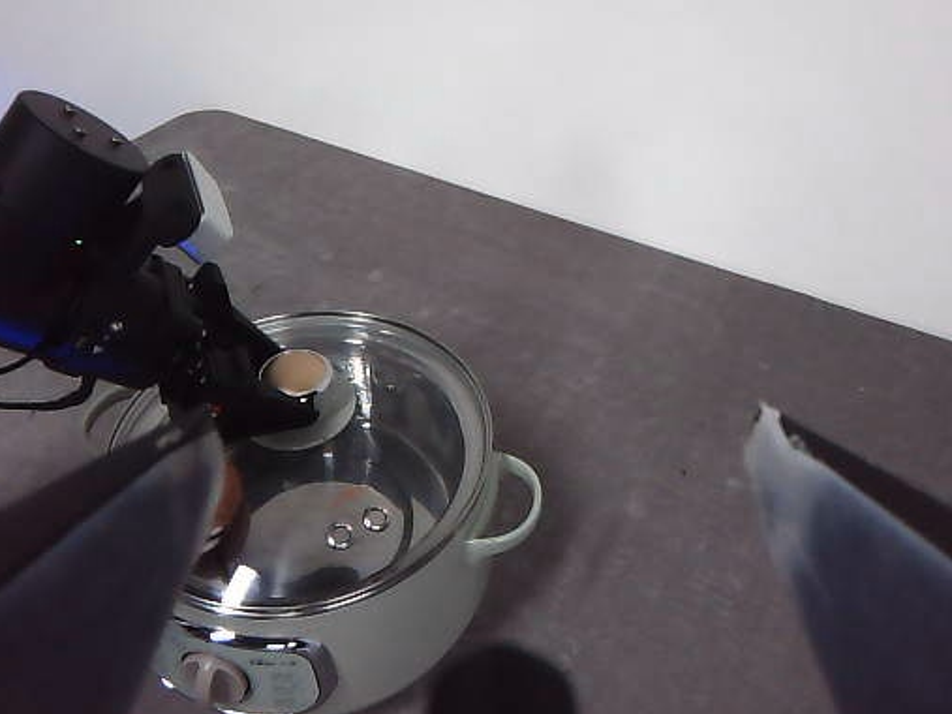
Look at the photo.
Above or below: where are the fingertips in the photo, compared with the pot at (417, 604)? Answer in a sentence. The fingertips appear above the pot at (417, 604) in the photo.
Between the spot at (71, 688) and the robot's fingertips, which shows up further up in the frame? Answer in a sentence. In the frame, the robot's fingertips appear further up.
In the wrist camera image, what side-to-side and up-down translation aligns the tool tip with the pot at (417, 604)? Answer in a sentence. Along its own axes, the gripper should go toward the pot at (417, 604) by 1.5 inches to the left and 11.0 inches down.
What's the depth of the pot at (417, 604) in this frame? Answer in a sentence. The z-distance from the camera to the pot at (417, 604) is 18.8 inches.
